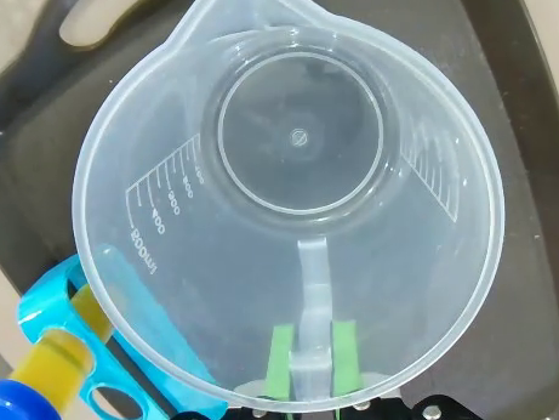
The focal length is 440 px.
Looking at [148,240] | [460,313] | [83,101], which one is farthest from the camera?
[83,101]

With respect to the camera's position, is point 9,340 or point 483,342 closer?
point 483,342

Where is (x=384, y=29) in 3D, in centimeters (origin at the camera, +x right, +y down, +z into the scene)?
(4.7, -8.1, 18.3)

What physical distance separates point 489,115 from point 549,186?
0.157 feet

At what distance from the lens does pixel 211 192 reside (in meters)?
0.180

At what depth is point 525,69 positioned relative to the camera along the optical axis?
0.553ft

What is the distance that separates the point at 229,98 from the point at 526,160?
0.149m

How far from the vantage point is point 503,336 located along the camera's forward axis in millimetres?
240

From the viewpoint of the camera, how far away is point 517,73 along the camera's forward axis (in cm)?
17.5

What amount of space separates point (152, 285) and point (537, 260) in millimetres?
211

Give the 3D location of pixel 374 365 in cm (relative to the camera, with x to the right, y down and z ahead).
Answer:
(2.5, 4.1, 11.1)

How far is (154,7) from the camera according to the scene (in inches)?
7.18

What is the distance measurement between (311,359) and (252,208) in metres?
0.096

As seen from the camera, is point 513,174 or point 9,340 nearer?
point 513,174

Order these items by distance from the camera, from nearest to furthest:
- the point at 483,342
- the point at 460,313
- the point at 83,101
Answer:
the point at 460,313 → the point at 83,101 → the point at 483,342

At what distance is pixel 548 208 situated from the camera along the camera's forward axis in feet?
0.661

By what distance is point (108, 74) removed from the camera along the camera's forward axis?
7.72 inches

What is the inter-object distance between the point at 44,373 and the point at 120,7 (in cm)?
16.4

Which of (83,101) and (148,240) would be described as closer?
(148,240)

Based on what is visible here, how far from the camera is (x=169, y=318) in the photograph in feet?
0.368

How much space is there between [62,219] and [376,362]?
0.187 metres

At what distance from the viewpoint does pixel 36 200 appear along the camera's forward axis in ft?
0.723

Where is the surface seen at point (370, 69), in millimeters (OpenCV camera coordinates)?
(39, -60, 181)
